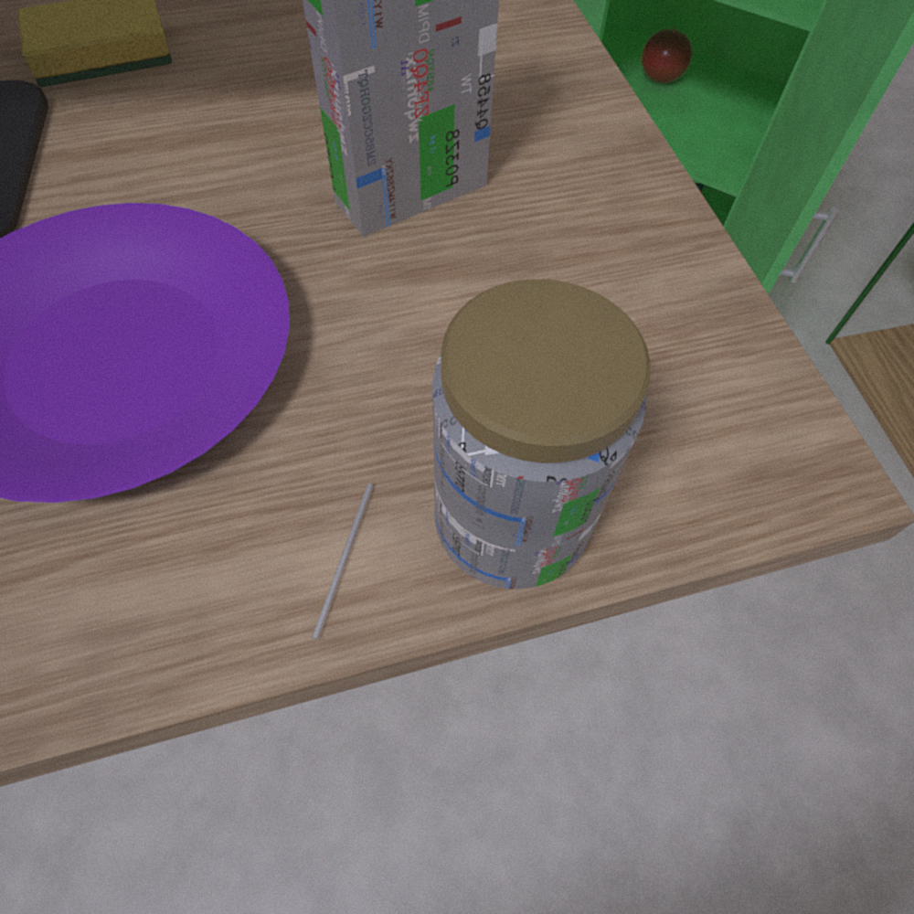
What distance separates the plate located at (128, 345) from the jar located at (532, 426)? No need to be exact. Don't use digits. Twenty-eight centimetres
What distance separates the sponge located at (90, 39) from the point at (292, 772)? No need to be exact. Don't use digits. Eighty-one centimetres
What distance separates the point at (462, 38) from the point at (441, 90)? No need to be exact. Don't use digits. Three centimetres
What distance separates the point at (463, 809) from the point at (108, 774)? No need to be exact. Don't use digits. Forty-five centimetres
